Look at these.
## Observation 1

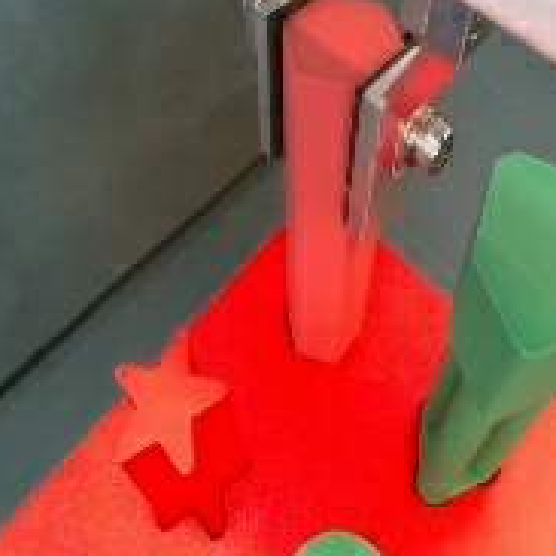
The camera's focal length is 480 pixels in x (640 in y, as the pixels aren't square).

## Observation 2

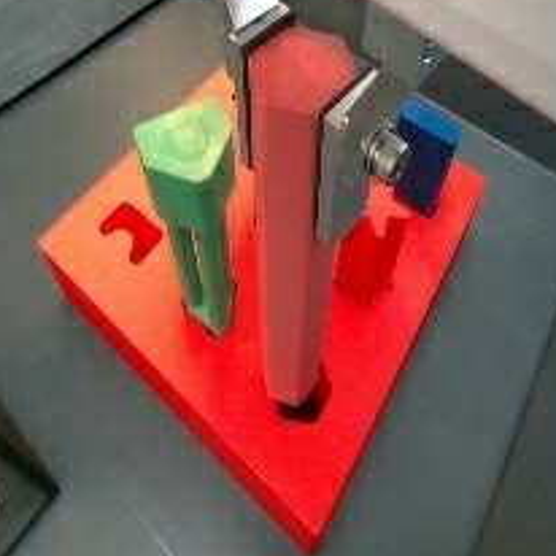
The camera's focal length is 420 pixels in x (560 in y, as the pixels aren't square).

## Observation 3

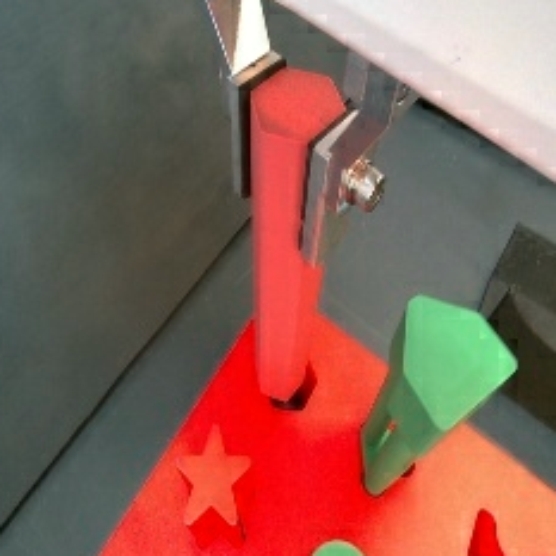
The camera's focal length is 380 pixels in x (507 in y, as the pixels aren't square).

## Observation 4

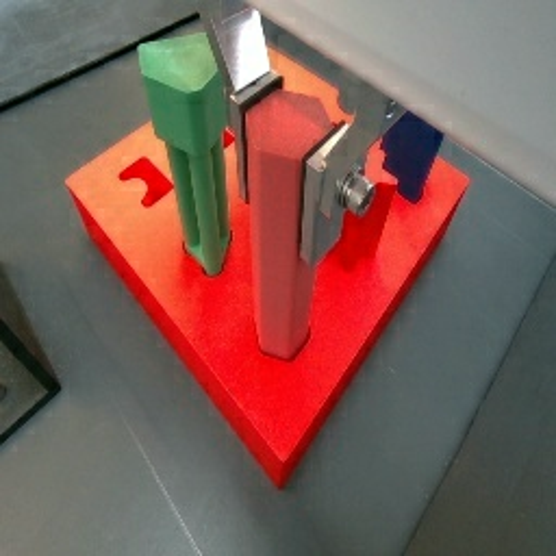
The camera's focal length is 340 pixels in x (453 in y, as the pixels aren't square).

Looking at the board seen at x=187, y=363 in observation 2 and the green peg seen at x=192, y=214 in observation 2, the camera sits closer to the green peg.
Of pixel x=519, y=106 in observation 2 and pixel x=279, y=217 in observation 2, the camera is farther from pixel x=519, y=106 in observation 2.
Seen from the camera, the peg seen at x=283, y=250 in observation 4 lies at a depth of 5.8 in.
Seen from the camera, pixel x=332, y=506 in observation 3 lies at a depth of 8.3 in.
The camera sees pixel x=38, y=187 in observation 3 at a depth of 9.9 in.
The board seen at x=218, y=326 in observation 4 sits 8.1 in from the camera.
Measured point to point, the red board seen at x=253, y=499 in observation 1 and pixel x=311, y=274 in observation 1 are 2.7 in apart.
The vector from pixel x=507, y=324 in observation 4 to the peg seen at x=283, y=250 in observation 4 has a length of 8.9 in.
